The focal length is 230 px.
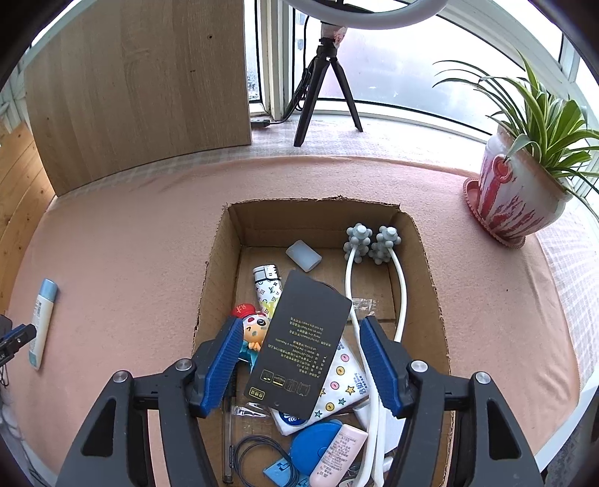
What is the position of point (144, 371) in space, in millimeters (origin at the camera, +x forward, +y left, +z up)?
(170, 153, -110)

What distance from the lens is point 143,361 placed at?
6.90 inches

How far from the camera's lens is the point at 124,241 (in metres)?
0.247

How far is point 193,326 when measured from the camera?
7.80 inches

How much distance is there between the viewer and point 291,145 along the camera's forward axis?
0.350 m

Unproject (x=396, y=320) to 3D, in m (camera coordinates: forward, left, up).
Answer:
(0.199, -0.090, -0.057)

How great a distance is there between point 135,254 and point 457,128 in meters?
0.741

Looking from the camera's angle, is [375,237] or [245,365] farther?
[375,237]

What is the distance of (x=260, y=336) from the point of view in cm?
16.3

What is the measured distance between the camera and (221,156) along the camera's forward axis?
338mm

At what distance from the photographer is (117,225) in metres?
0.262

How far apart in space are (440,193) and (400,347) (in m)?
0.309

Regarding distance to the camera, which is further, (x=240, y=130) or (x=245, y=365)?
(x=240, y=130)

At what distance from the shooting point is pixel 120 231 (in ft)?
0.840

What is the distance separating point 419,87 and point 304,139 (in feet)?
1.102

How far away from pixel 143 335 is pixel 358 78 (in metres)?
0.580

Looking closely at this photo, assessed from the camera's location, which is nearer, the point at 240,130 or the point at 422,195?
the point at 422,195
